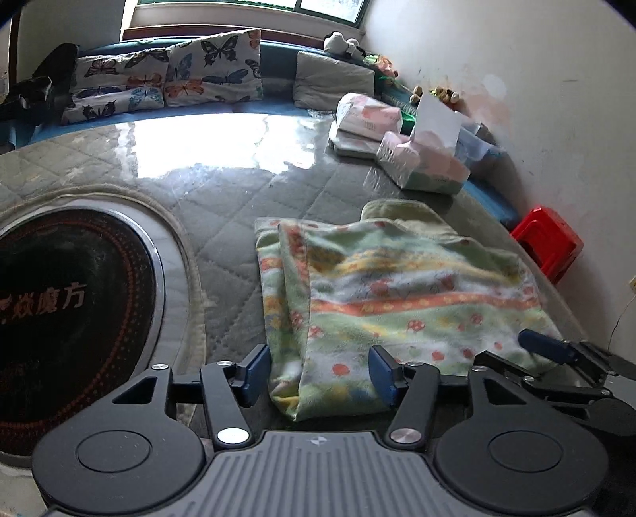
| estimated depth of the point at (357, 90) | 1.695 m |
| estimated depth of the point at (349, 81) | 1.636 m |
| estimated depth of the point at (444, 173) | 0.377 m |
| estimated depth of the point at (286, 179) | 0.318 m |
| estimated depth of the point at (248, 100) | 1.445 m |
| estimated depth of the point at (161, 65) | 1.095 m |
